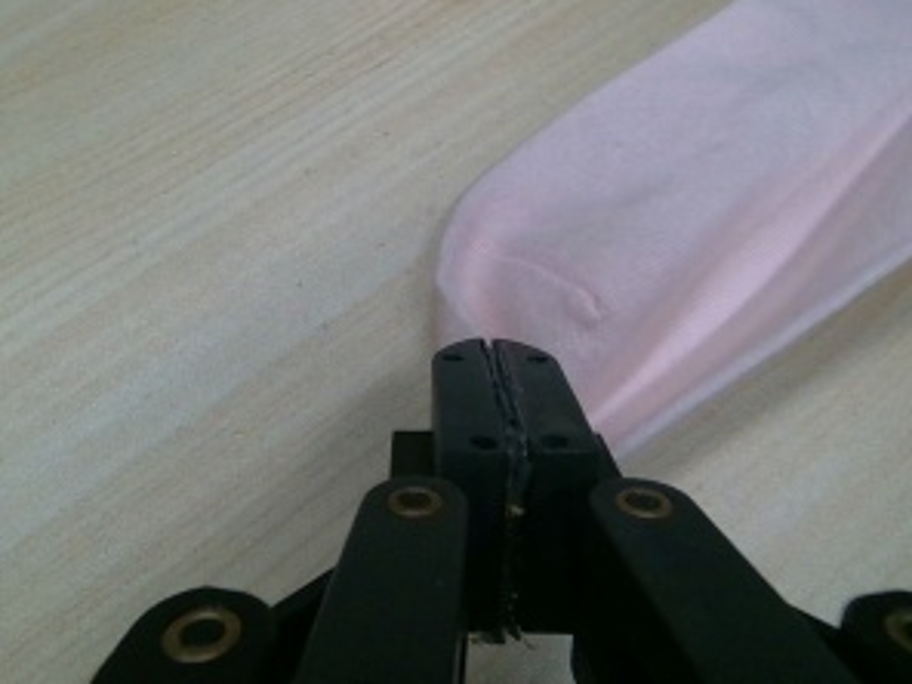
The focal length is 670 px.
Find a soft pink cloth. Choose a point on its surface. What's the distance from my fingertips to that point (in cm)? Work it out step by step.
Where the fingertips would meet: pixel (488, 408), depth ~ 11.4 cm
Soft pink cloth: pixel (842, 121), depth ~ 13.7 cm
Forward = object depth - fingertip depth = 13.7 - 11.4 = 2.3 cm
Right of the fingertips ~ 7.5 cm
Down from the fingertips ~ -5.7 cm
Distance = sqrt(forward**2 + right**2 + down**2) = sqrt(2.3**2 + 7.5**2 + (-5.7)**2) = 9.7 cm
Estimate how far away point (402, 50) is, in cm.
13.8
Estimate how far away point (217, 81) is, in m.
0.132
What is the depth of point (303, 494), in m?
0.110
